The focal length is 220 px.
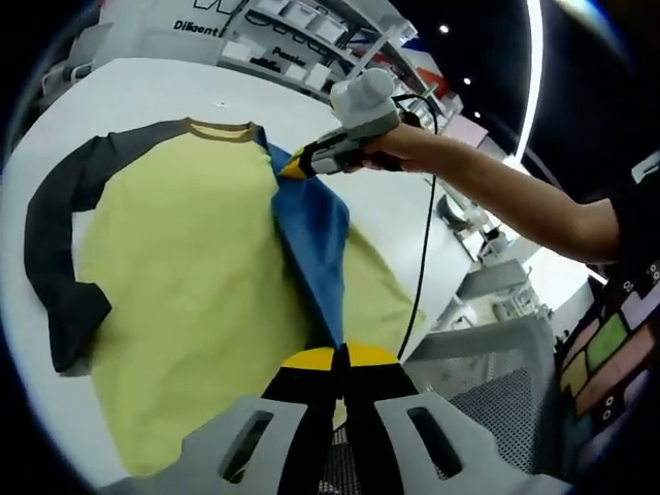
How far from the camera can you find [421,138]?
22.2cm

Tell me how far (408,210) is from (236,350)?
1.860ft

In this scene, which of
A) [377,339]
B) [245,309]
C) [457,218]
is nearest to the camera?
[245,309]

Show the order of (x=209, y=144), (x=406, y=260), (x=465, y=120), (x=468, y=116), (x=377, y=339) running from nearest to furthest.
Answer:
1. (x=377, y=339)
2. (x=209, y=144)
3. (x=406, y=260)
4. (x=465, y=120)
5. (x=468, y=116)

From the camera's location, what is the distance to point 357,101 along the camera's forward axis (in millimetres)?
194

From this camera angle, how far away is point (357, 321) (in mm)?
222

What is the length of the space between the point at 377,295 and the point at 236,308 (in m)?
0.173

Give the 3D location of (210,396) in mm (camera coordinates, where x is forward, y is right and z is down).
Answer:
(102, -82, 98)

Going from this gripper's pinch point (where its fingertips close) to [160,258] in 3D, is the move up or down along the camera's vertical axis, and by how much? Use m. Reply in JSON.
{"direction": "up", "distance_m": 0.042}

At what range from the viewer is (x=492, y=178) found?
0.639 feet

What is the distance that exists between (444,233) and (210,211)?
2.418 ft

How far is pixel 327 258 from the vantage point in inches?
9.45

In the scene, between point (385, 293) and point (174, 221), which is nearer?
point (174, 221)

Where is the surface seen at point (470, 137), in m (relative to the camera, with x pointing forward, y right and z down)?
(1.629, 1.325, -1.068)

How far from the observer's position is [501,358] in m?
0.187

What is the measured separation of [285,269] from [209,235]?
0.265 feet

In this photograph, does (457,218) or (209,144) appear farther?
(457,218)

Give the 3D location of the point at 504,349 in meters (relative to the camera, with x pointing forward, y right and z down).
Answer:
(0.189, 0.213, 0.127)

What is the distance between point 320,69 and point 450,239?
238.1 centimetres

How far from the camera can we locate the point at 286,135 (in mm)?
435

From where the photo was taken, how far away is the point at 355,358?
0.093 metres

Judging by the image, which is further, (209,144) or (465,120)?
(465,120)

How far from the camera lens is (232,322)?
14.6cm

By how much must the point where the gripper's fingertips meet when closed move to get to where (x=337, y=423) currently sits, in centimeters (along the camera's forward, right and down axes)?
(0.9, 0.5, 9.0)

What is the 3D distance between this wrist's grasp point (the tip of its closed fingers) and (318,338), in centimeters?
6.8

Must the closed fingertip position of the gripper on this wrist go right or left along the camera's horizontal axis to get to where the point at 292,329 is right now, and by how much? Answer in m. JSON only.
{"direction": "left", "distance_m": 0.033}
